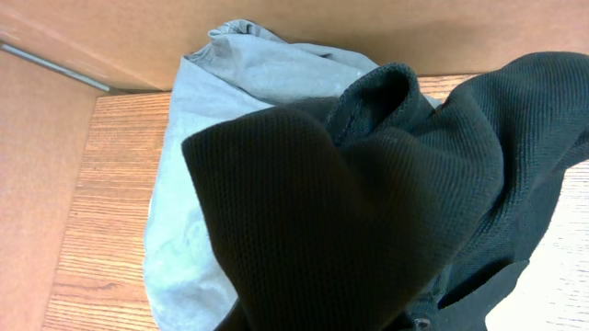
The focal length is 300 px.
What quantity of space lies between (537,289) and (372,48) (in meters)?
0.255

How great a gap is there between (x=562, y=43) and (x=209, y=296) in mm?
376

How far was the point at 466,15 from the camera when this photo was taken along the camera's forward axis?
21.7 cm

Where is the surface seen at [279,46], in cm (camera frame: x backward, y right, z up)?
(-24.2, -1.3, 9.7)

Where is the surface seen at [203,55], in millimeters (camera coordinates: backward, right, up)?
(-274, -84, 102)

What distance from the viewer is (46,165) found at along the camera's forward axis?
0.390 meters

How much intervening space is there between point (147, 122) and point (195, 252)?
226mm

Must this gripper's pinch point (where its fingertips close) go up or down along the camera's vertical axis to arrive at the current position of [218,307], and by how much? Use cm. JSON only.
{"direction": "down", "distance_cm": 9.8}

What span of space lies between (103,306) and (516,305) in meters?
0.449

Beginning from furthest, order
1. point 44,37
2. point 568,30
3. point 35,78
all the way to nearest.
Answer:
point 35,78 > point 44,37 > point 568,30

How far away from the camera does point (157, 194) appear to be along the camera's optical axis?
0.986ft

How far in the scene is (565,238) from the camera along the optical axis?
0.258m

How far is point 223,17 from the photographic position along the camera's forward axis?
0.241m

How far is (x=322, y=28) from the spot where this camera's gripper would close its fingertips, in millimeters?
212

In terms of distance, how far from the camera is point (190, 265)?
0.281m

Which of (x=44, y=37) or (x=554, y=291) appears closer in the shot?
(x=554, y=291)

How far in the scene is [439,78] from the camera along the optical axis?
312mm

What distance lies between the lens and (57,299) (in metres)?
0.391

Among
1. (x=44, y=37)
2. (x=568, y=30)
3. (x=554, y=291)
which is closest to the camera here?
(x=568, y=30)

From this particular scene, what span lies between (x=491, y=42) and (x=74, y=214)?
0.533 metres

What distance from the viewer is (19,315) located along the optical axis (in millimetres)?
366

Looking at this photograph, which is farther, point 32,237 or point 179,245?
point 32,237

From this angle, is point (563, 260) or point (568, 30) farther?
point (563, 260)

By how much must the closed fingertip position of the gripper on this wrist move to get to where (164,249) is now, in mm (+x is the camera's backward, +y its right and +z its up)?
(-195, -127, -48)

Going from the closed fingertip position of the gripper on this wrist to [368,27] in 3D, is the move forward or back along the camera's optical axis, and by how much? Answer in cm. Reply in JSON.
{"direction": "forward", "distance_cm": 14.4}

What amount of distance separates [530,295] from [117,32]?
0.437 metres

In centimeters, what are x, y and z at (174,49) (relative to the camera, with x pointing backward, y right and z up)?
(-29.8, -12.1, 11.7)
